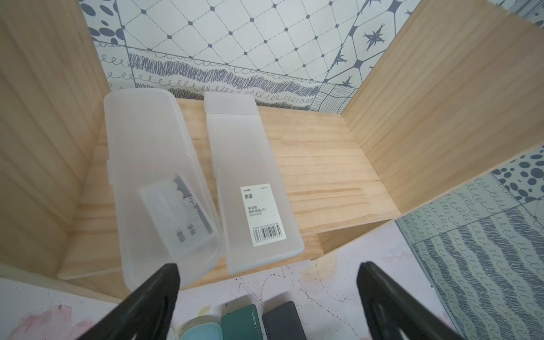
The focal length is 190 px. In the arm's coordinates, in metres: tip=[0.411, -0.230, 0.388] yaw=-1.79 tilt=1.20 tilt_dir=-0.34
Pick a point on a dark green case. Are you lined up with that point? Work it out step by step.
Dark green case: at (240, 325)
Where the gripper would land if lowered straight down: (215, 323)
Offset right in the image ≈ 0.047 m
Offset up in the image ≈ -0.002 m
Image right, in the arm's axes = (cos(yaw), sin(yaw)) = (cos(-1.79), sin(-1.79)) = (-0.217, -0.976)
Image up, in the arm's axes = (-sin(yaw), cos(yaw)) = (0.976, -0.217)
Move = offset right * image right + offset up * image up = 0.047 * (-0.217, -0.976) + (-0.002) * (0.976, -0.217) = (-0.012, -0.045) m
New position = tip + move = (0.411, -0.230) + (-0.012, -0.045) = (0.399, -0.275) m
Length of the move = sqrt((-0.012)^2 + (-0.045)^2) = 0.047 m
Lined up (within 0.02 m)? 0.047 >= 0.02, so no
